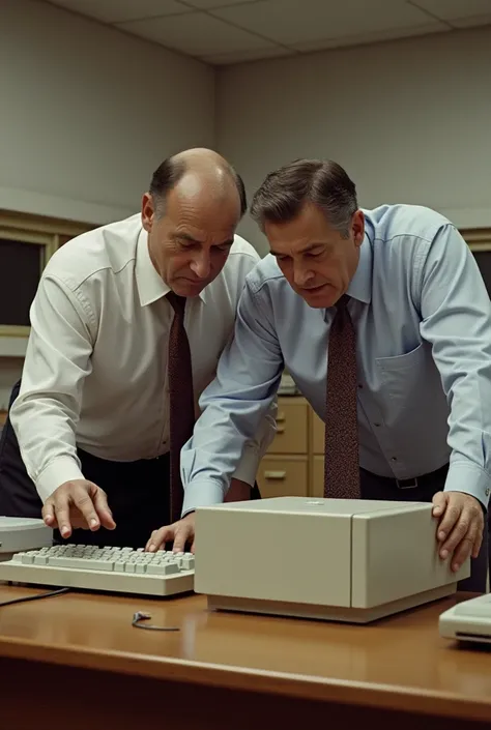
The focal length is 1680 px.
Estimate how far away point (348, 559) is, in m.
2.18
